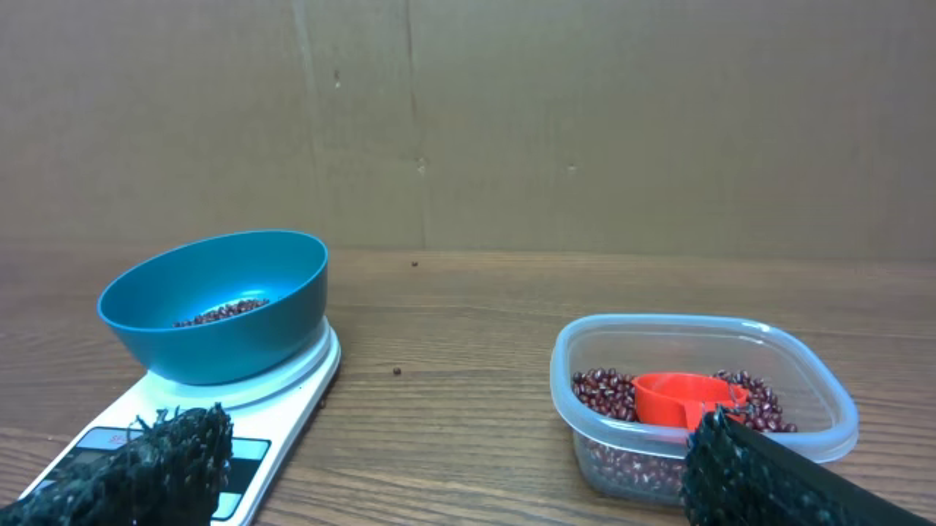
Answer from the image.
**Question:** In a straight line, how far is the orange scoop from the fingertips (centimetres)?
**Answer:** roughly 25.6 centimeters

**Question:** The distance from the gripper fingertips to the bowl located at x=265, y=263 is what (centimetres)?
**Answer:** Roughly 40.9 centimeters.

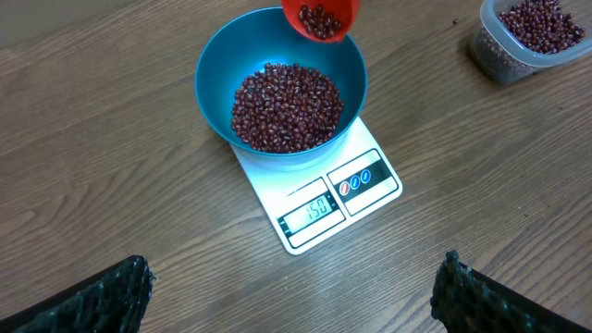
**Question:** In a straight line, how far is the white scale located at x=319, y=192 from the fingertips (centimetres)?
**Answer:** roughly 24.6 centimeters

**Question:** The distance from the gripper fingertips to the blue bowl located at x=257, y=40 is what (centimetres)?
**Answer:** Roughly 30.6 centimeters.

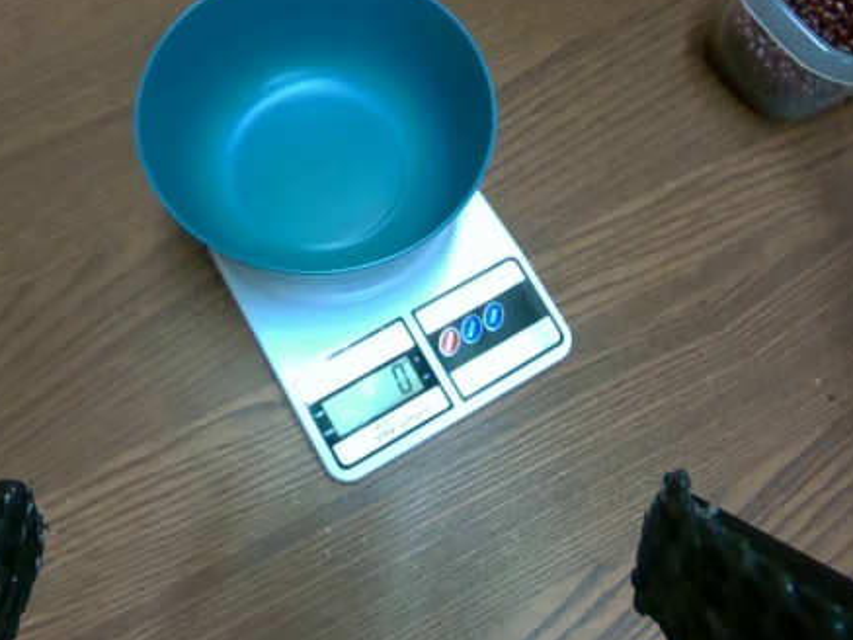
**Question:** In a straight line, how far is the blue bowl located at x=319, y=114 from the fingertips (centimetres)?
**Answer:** roughly 29.8 centimeters

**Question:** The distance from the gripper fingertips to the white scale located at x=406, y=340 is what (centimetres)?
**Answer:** Roughly 24.8 centimeters.

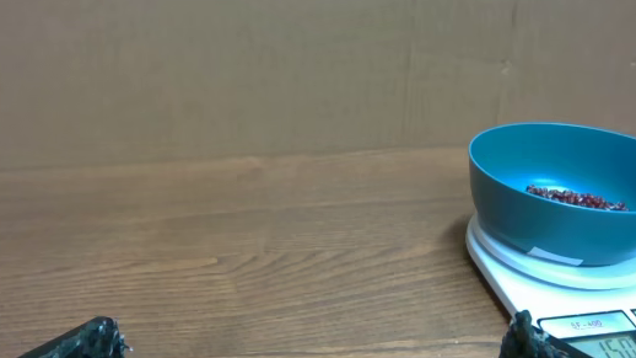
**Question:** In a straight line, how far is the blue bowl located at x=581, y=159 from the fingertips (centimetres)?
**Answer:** roughly 40.2 centimeters

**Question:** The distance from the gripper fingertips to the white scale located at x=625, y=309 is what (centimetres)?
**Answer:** Roughly 30.5 centimeters.

